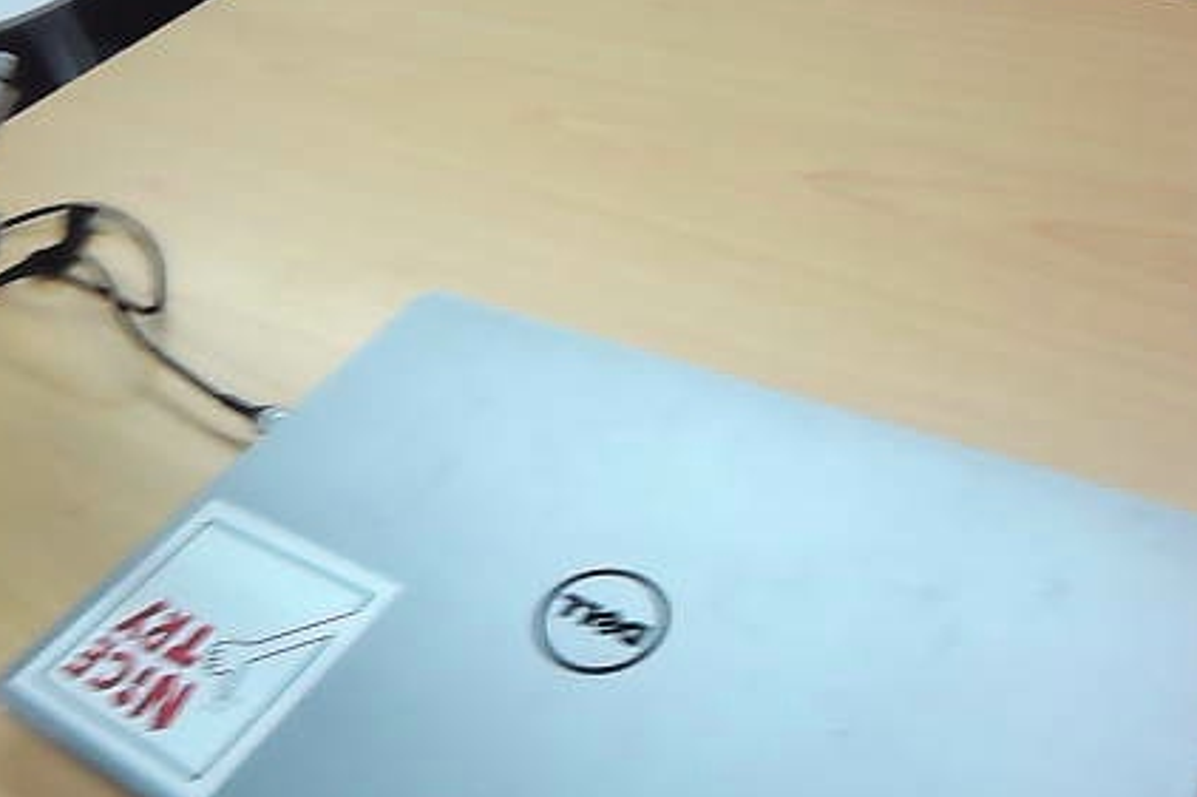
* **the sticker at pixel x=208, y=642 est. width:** 91 mm
